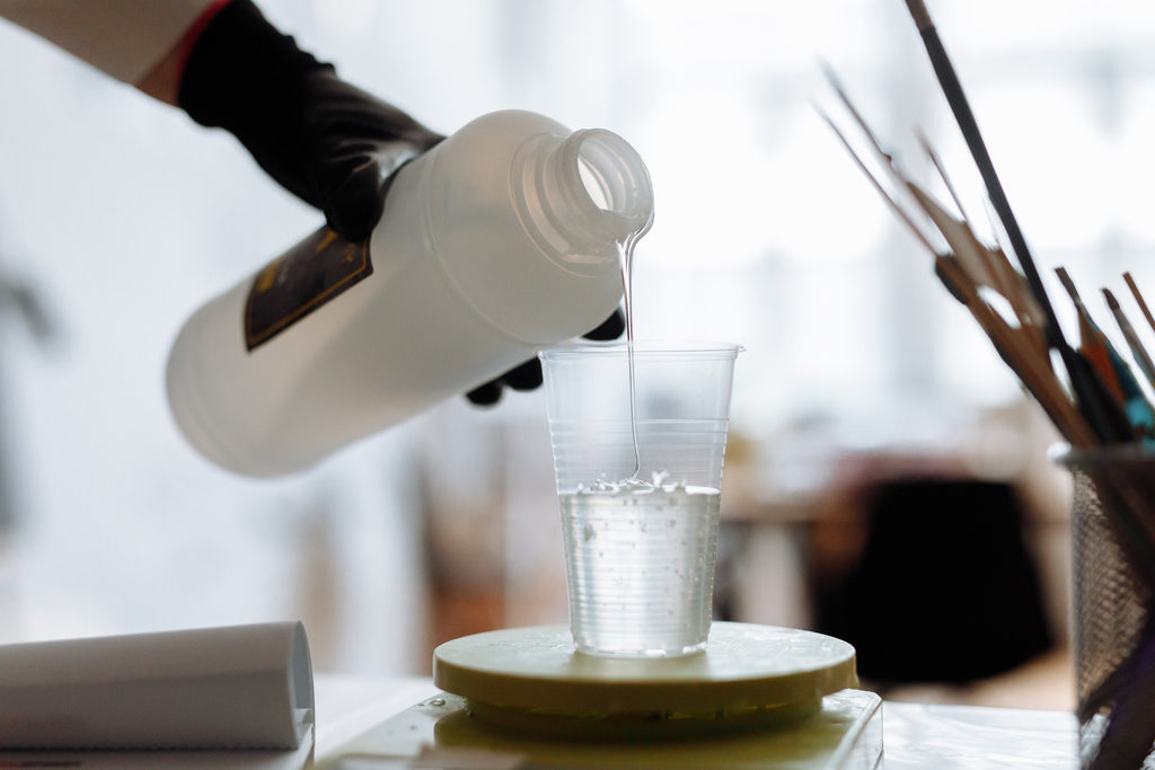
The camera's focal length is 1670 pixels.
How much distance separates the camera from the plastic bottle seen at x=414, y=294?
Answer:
about 636 millimeters
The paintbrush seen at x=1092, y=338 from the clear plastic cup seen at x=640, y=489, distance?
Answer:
about 152 millimeters
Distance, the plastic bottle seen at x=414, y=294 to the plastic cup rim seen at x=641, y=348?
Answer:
about 120 millimeters
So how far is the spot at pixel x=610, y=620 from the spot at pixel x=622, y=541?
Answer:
about 26 millimeters
